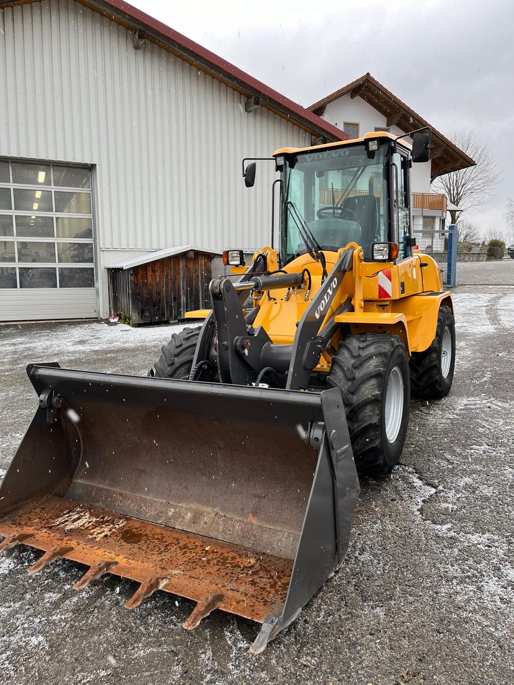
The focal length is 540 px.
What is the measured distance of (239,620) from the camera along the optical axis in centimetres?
233

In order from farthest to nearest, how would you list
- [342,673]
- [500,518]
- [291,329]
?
[291,329], [500,518], [342,673]

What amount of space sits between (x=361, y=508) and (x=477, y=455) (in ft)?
4.38

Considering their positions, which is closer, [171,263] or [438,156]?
[171,263]

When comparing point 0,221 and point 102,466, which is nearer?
point 102,466

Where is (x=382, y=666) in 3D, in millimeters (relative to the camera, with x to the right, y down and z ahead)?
(475, 1228, 2043)

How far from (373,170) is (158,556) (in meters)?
3.33

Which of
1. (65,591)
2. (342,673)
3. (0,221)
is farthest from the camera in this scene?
(0,221)

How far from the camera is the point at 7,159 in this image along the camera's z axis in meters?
11.6

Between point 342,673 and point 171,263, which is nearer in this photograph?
point 342,673

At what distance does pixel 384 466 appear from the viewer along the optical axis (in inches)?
138

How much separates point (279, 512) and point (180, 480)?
646 mm

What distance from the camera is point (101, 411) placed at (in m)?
3.24

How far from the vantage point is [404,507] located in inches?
129

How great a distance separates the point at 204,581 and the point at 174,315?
10.2m

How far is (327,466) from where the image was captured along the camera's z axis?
2.38 meters

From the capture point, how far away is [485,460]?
3998 mm

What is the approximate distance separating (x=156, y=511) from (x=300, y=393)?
116 cm

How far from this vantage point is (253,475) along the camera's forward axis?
9.53 feet

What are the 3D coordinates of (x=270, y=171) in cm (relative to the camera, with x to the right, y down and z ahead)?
(35, -464, 1457)

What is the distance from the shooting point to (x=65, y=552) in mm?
2609

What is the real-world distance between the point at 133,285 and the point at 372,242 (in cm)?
812

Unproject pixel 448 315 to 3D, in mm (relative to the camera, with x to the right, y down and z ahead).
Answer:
(2120, -296, 5965)
